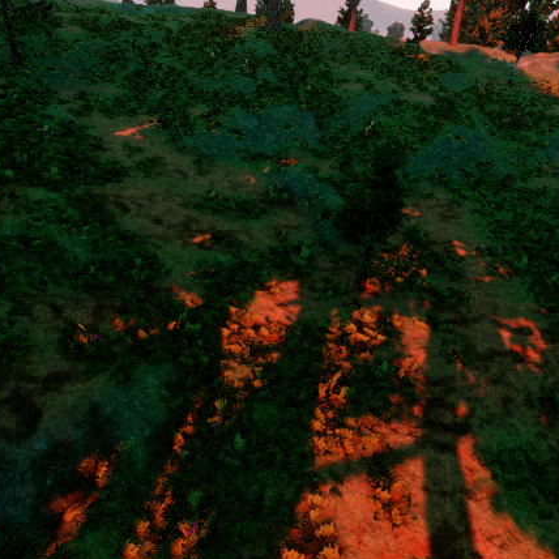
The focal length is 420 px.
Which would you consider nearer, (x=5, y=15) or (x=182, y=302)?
(x=182, y=302)

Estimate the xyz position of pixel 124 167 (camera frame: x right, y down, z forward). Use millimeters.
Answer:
(-4836, -3567, 13724)

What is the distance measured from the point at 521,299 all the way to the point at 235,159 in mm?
10905

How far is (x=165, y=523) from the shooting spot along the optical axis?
554 centimetres

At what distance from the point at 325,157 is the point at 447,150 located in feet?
17.9

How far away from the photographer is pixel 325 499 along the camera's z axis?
5.79m

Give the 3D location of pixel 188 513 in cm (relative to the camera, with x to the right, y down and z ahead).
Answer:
(-113, 300, 556)

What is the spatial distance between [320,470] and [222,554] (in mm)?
1683

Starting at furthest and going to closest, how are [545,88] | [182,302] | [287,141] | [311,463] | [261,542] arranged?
[545,88] > [287,141] > [182,302] > [311,463] > [261,542]

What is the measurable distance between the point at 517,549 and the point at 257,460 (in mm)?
3774

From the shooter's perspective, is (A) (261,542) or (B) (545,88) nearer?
(A) (261,542)

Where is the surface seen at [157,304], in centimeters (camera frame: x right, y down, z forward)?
(-241, 50, 870)

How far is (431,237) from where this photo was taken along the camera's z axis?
507 inches

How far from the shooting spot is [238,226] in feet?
39.2

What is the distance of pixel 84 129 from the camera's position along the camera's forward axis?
51.6ft

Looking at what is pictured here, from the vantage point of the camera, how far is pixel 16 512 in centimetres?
543

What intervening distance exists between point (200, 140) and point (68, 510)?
13361mm

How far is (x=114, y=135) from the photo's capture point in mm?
15937

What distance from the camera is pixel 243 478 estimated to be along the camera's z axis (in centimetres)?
608

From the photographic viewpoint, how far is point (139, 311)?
333 inches

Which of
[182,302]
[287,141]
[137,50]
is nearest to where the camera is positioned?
[182,302]

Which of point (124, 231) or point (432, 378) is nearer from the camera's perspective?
point (432, 378)

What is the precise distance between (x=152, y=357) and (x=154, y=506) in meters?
2.40
